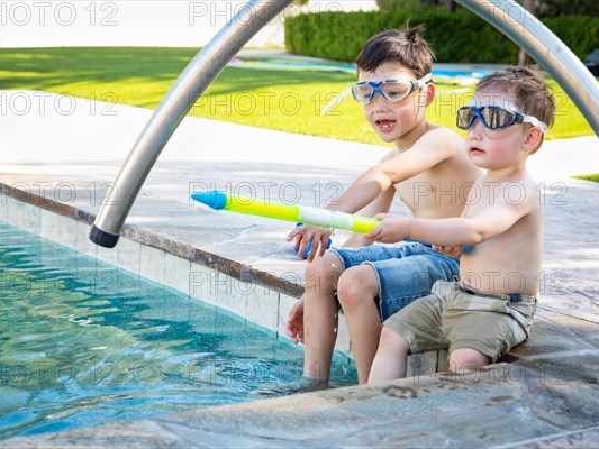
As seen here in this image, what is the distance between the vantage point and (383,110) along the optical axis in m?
3.49

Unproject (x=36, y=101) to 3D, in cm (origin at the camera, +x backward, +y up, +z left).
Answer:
(-1453, 187, 401)

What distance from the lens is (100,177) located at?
6.99m

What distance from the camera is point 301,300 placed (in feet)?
11.2

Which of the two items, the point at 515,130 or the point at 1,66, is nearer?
the point at 515,130

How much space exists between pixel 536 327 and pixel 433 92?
3.11 ft

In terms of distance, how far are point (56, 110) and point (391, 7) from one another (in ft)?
48.4

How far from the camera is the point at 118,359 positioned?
3869 millimetres

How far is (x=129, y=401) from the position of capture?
3.35m

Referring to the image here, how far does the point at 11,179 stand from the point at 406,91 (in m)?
3.68

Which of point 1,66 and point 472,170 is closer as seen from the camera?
point 472,170

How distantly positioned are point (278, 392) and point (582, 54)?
74.5 feet

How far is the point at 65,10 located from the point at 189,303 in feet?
99.6

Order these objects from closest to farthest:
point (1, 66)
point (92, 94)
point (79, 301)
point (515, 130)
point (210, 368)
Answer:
point (515, 130) < point (210, 368) < point (79, 301) < point (92, 94) < point (1, 66)

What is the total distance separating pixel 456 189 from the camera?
11.5 feet

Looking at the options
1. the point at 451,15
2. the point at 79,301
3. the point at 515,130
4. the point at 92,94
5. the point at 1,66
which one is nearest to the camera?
the point at 515,130

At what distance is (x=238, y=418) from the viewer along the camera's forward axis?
2287 mm

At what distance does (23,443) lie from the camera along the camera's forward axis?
2.04m

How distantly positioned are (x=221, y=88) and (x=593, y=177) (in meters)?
8.87

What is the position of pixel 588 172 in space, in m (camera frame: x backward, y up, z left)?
(-8.50, 0.47, -2.57)

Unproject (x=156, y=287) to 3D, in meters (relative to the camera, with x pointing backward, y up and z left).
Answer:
(-4.86, -0.32, 0.73)

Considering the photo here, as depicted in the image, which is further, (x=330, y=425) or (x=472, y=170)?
(x=472, y=170)

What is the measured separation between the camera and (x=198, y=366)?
12.6 ft
